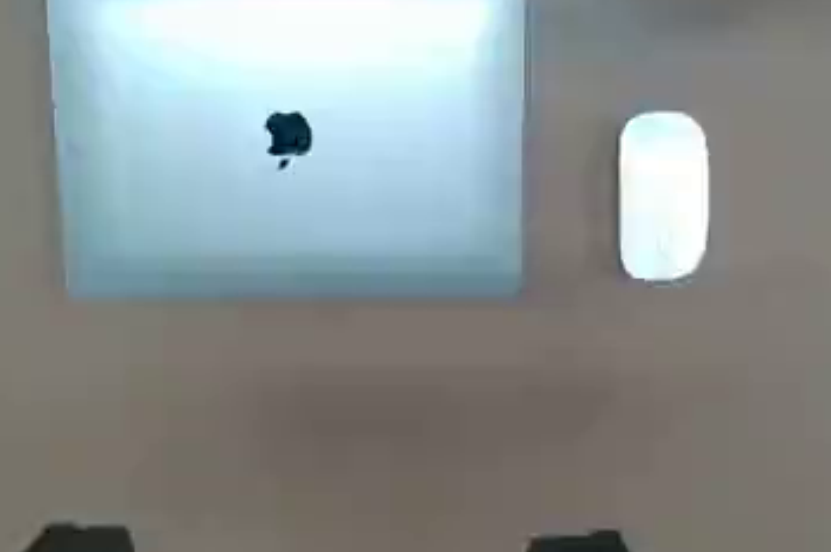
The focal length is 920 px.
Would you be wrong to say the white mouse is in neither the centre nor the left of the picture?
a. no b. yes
a
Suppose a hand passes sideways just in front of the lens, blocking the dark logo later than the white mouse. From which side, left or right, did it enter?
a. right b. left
a
